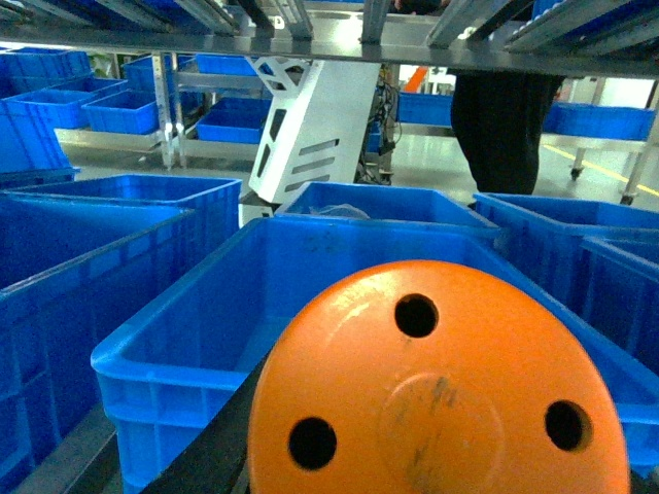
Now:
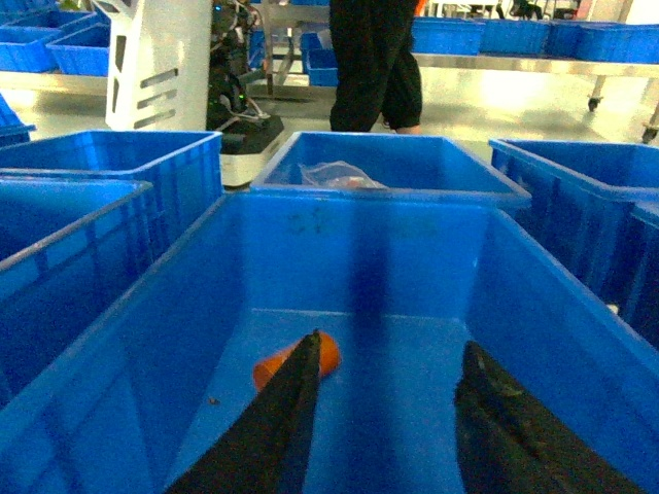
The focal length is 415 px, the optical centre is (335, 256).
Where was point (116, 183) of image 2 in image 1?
[165, 208]
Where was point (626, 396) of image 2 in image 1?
hidden
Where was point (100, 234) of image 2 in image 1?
[159, 241]
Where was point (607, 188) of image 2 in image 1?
[562, 225]
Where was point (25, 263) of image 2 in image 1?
[113, 252]
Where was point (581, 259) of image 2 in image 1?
[545, 282]
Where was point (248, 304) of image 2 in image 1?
[266, 311]
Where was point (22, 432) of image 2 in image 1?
[155, 319]
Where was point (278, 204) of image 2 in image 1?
[297, 227]
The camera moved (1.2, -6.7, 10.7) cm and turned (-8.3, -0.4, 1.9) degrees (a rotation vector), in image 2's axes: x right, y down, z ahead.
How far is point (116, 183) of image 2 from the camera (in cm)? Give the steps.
In image 1: (165, 208)
Lens distortion: small
With the camera's turn undone = (165, 208) rotated by (8.3, 0.4, -1.9) degrees = (161, 152)
Disparity in x = 161 - 116 = 45 px
Pixels from centre = 161 - 335 = -174 px
Depth = (focal length * move right - pixels from centre * move ahead) / disparity = (415 * 1.2 - (-174) * 10.7) / 45 = (498 - (-1861.8)) / 45 = 2359.8 / 45 = 52.4 cm
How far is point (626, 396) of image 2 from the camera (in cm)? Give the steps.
In image 1: hidden, so can't triangulate
Depth by eye ~ 23.8 cm
